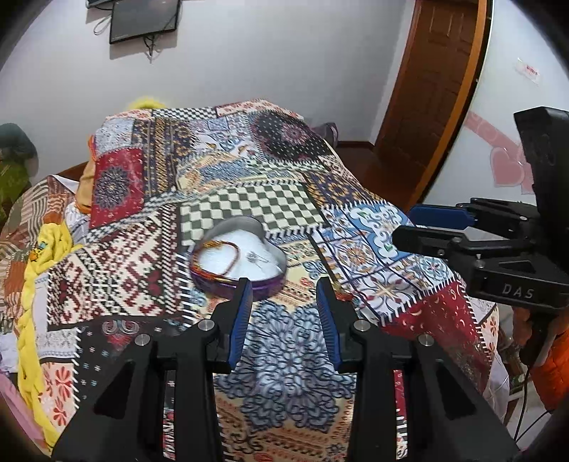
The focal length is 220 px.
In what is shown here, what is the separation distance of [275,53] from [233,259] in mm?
1463

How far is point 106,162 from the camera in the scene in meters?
0.401

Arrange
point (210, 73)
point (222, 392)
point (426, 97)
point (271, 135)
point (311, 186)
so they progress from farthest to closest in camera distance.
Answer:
point (426, 97) → point (210, 73) → point (271, 135) → point (311, 186) → point (222, 392)

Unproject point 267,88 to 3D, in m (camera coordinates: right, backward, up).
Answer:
(-0.119, -1.270, 0.961)

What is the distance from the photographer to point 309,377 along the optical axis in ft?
0.498

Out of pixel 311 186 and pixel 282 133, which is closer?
pixel 311 186

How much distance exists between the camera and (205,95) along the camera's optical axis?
111.5cm

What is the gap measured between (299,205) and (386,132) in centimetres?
196.7

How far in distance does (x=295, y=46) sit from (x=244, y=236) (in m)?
1.500

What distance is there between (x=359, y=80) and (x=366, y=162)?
0.778 m

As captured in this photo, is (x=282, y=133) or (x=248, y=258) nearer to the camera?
(x=248, y=258)

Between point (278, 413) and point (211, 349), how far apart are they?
0.378 ft

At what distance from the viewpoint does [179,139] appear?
0.504m

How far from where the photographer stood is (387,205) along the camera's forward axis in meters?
0.391

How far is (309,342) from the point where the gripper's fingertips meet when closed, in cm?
8.8

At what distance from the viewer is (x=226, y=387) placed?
0.141 metres

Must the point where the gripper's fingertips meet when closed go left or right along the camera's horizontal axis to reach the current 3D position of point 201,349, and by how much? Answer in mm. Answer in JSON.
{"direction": "left", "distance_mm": 30}

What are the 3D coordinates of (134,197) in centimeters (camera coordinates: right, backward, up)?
(-35.3, -42.1, 7.4)

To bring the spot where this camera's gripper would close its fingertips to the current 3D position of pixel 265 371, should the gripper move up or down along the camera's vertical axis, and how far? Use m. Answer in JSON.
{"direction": "down", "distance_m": 0.084}

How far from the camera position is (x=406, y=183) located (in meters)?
1.668

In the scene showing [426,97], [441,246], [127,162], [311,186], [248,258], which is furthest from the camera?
[426,97]

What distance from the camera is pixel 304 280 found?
24.4 centimetres

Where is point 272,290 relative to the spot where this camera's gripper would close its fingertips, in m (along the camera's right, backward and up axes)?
(-0.012, -0.079, -0.026)

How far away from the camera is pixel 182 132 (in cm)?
51.2

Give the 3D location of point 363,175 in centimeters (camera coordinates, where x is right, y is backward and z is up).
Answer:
(65.7, -171.7, 45.2)

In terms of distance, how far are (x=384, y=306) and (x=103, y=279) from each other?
1.075 ft

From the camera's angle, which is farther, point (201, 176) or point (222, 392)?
point (201, 176)
